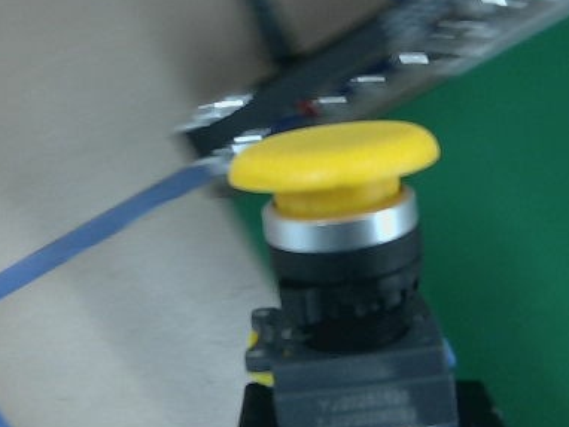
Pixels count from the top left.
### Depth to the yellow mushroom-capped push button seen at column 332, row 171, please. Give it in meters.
~0.13 meters

